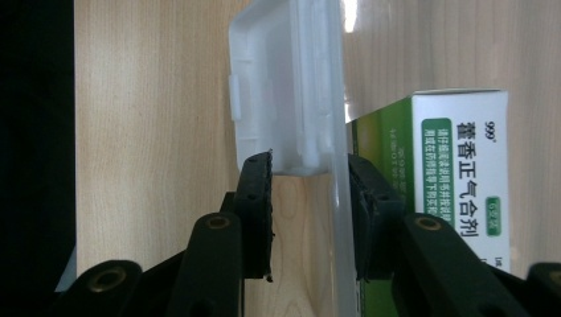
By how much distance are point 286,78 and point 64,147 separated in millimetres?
232

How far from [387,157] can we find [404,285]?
0.035m

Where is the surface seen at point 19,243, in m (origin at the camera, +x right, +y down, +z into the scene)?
(-0.217, 0.071, 0.238)

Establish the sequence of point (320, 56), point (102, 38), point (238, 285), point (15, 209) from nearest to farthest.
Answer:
point (238, 285)
point (320, 56)
point (102, 38)
point (15, 209)

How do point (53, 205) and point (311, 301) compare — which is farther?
point (53, 205)

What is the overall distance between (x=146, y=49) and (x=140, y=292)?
0.527 ft

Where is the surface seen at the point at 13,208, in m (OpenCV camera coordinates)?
(-0.218, 0.040, 0.235)

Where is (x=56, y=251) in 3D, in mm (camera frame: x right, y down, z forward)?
(-191, 79, 244)

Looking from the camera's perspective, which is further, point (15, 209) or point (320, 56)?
point (15, 209)

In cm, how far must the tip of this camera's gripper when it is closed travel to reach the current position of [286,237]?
7.8

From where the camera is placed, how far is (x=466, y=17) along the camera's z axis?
7.02 inches

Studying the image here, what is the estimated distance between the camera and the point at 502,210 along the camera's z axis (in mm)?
85

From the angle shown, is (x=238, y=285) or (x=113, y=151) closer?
(x=238, y=285)

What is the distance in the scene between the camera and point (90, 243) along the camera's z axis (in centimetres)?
17.7

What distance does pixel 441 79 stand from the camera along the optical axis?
0.586ft

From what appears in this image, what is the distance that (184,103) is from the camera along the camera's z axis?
17.7 cm

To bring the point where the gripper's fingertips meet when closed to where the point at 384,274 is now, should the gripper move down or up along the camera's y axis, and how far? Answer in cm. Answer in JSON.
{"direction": "down", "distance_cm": 2.3}

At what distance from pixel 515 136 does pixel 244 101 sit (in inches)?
6.98

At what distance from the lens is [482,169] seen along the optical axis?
0.084 meters

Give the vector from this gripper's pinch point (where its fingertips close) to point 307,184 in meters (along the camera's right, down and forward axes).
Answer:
(0.009, 0.007, 0.065)

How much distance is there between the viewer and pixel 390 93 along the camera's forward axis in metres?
0.179

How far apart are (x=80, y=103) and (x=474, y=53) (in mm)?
248

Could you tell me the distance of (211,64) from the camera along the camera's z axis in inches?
6.98

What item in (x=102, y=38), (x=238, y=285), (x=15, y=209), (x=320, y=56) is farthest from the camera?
(x=15, y=209)

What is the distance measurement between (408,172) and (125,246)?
0.170 m

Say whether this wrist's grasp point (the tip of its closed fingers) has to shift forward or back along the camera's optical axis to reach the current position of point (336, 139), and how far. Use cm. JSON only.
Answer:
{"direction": "back", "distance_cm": 3.9}

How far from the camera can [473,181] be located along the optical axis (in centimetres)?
8.4
